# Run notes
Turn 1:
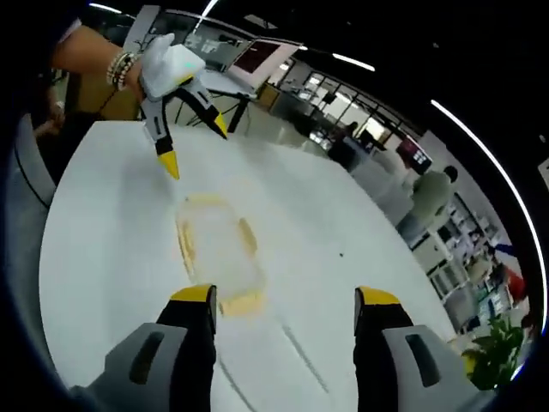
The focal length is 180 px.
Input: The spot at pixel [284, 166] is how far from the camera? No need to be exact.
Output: 2 feet
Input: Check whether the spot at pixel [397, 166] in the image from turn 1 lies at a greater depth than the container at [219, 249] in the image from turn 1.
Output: yes
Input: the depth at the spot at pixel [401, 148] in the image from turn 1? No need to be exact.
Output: 8 feet
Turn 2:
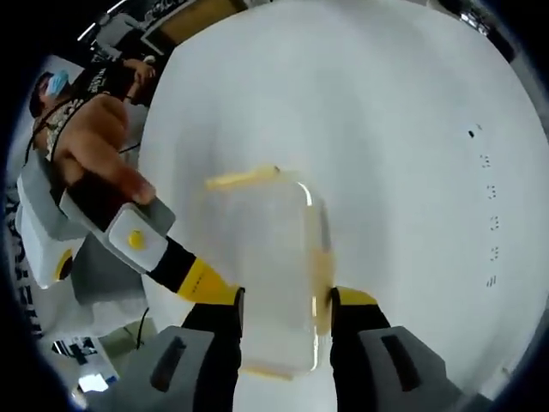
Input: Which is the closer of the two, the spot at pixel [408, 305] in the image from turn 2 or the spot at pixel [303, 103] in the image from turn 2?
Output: the spot at pixel [408, 305] in the image from turn 2
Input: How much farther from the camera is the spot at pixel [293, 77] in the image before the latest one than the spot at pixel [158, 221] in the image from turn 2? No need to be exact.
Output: 17 feet
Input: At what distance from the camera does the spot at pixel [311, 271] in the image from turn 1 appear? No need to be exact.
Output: 1 foot
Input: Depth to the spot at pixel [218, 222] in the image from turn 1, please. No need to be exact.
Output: 1 foot
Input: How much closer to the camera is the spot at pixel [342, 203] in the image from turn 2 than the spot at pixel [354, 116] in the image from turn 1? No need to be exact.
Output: 15 feet
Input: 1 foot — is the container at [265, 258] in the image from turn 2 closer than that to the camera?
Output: yes
